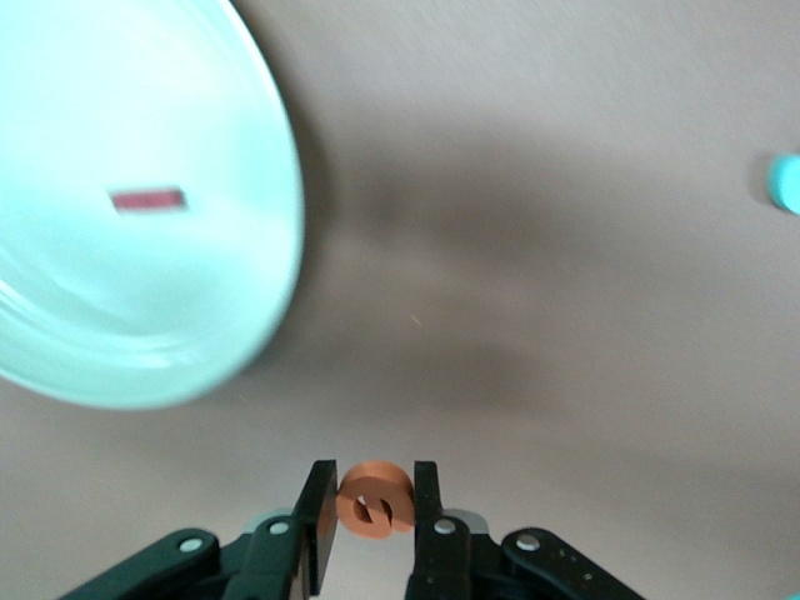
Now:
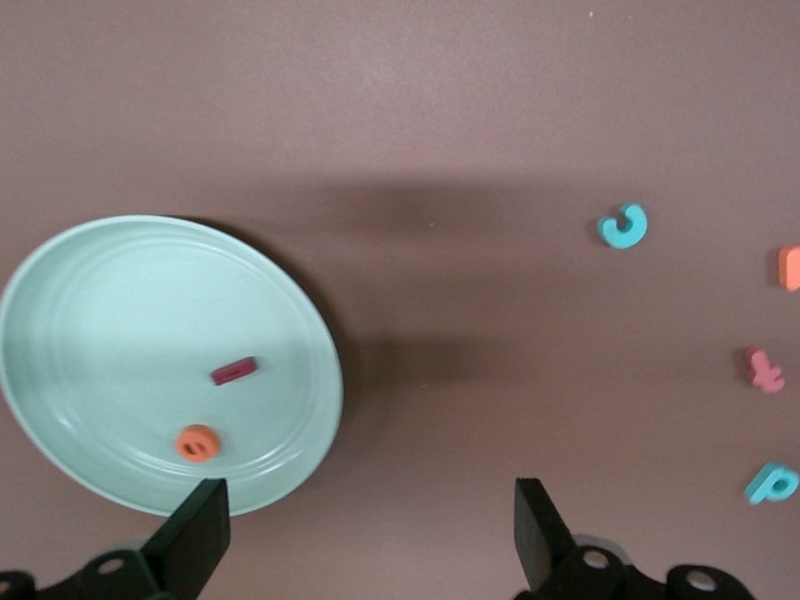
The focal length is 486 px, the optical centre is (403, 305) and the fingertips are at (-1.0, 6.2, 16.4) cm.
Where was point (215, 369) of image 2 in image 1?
[123, 187]
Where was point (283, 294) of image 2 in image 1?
[255, 103]
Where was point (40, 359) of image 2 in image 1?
out of view
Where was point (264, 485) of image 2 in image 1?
[125, 379]
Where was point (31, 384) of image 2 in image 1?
out of view
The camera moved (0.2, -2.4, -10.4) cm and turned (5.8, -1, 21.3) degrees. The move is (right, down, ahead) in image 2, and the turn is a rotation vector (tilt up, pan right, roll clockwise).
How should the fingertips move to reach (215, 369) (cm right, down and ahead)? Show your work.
In image 1: (123, 187)
Lens distortion: small
With the camera's turn undone = (123, 187) rotated by (-5.8, 1, -21.3) degrees = (122, 343)
Disparity in x = 122 - 215 = -93 px
Pixels from centre = 122 - 403 = -281 px
Depth = (focal length * move right - pixels from centre * move ahead) / disparity = (486 * 0.2 - (-281) * (-10.4)) / (-93) = (97.2 - 2922.4) / (-93) = -2825.2 / (-93) = 30.4 cm
Right of the camera = (x - centre x) * depth / focal length = (215 - 403) * 30.4 / 486 = -11.8 cm
Down from the camera = (y - centre y) * depth / focal length = (369 - 305) * 30.4 / 486 = 4.0 cm
From the fingertips = (right, down, depth) - fingertips = (-11.8, 4.0, 30.4) - (-1.0, 6.2, 16.4) = (-10.8, -2.2, 14.0) cm
Would the fingertips close on that exact spot? no
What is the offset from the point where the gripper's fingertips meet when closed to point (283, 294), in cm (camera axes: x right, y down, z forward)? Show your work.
In image 1: (255, 103)
Lens distortion: small
With the camera's turn undone = (255, 103) rotated by (-5.8, 1, -21.3) degrees = (216, 221)
Disparity in y = 221 - 294 = -73 px
Pixels from centre = 221 - 305 = -84 px
Depth = (focal length * move down - pixels from centre * move ahead) / disparity = (486 * (-2.4) - (-84) * (-10.4)) / (-73) = (-1166.4 - 873.6) / (-73) = -2040 / (-73) = 27.9 cm
Right of the camera = (x - centre x) * depth / focal length = (283 - 403) * 27.9 / 486 = -6.9 cm
Down from the camera = (y - centre y) * depth / focal length = (294 - 305) * 27.9 / 486 = -0.6 cm
From the fingertips = (right, down, depth) - fingertips = (-6.9, -0.6, 27.9) - (-1.0, 6.2, 16.4) = (-5.9, -6.8, 11.5) cm
Would the fingertips close on that exact spot? no
